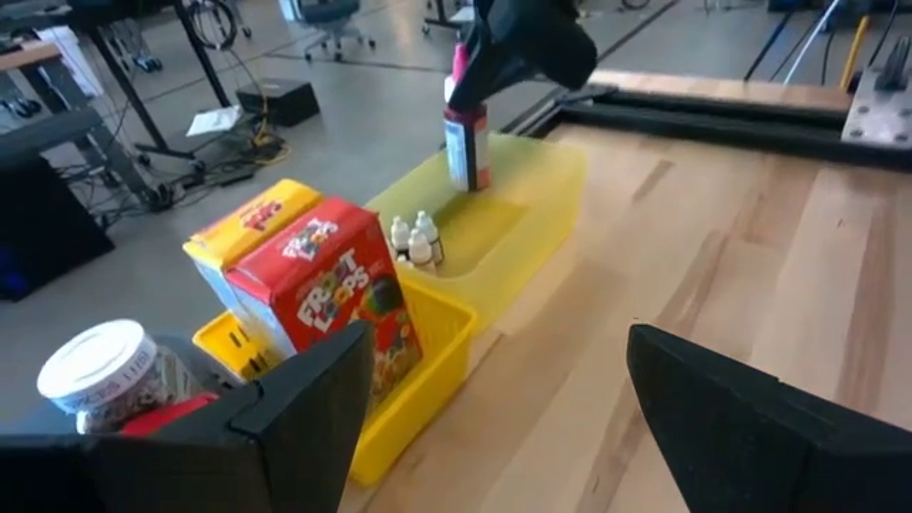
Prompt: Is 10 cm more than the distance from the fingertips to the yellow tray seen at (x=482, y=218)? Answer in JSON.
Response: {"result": false}

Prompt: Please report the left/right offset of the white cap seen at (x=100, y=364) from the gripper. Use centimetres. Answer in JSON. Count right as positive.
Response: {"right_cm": -17.1}

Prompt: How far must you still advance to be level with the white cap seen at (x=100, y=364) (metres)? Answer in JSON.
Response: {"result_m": 0.079}

